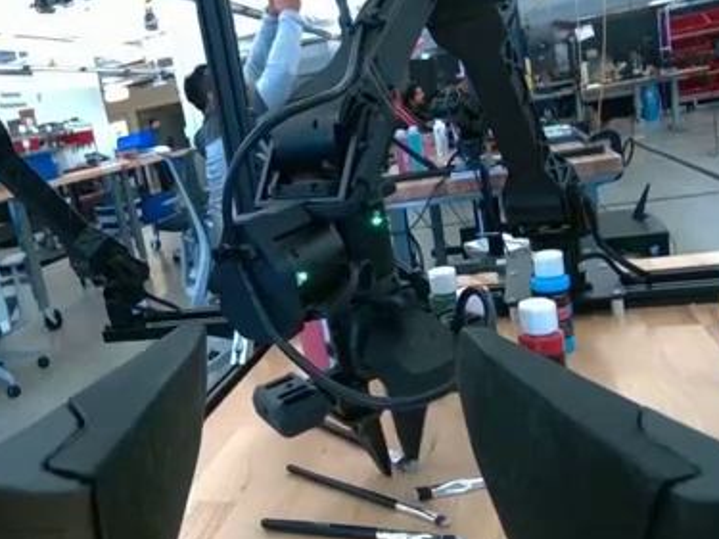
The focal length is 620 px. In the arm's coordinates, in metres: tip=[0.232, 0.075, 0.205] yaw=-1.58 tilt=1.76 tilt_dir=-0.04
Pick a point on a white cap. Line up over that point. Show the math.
White cap: at (537, 309)
Spot straight below the gripper: below the picture
Gap right in the picture ≈ 0.161 m
Gap up in the picture ≈ 0.350 m
Picture right, in the arm's axes = (cos(yaw), sin(yaw)) = (cos(-1.58), sin(-1.58)) = (-0.009, -1.000)
Picture up, in the arm's axes = (-sin(yaw), cos(yaw)) = (1.000, -0.009)
Move = gap right × picture right + gap up × picture up = 0.161 × (-0.009, -1.000) + 0.350 × (1.000, -0.009) = (0.349, -0.164) m
Target = tip + move = (0.232, 0.075) + (0.349, -0.164) = (0.581, -0.089) m
Distance to move = √(0.349² + (-0.164)²) = 0.386 m
Lined up before moving (within 0.02 m)? 0.386 ≥ 0.02, so no
